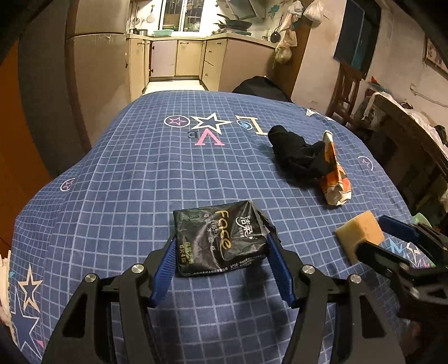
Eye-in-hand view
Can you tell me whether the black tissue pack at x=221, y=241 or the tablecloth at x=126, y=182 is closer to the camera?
The black tissue pack.

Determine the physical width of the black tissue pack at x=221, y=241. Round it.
6 cm.

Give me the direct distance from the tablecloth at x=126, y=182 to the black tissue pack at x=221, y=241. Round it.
11 cm.

